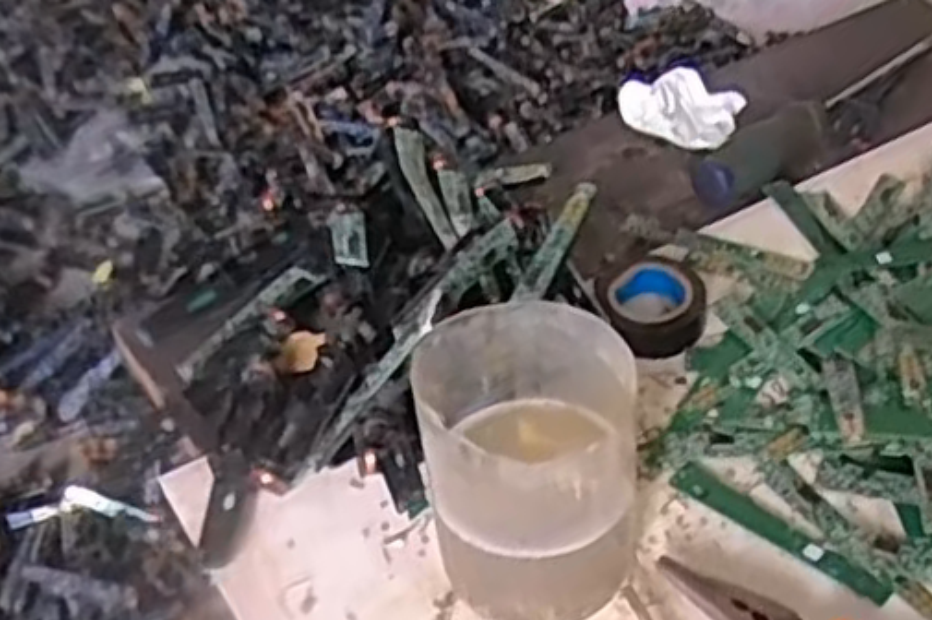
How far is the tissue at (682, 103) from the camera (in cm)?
68.8
